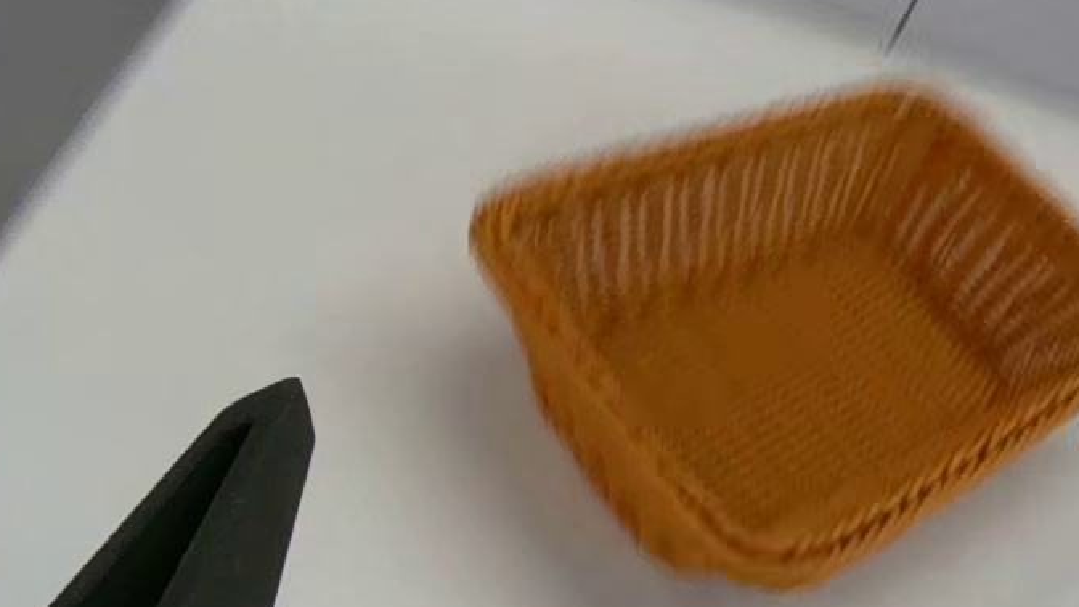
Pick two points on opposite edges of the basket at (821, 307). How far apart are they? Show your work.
Physical size ≈ 18.8 cm
Edge pixels: (698, 131), (944, 502)
Size in the image = √((944 − 698)² + (502 − 131)²) = 445 px
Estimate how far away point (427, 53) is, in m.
0.521
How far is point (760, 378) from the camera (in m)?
0.486
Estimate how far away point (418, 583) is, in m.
0.387
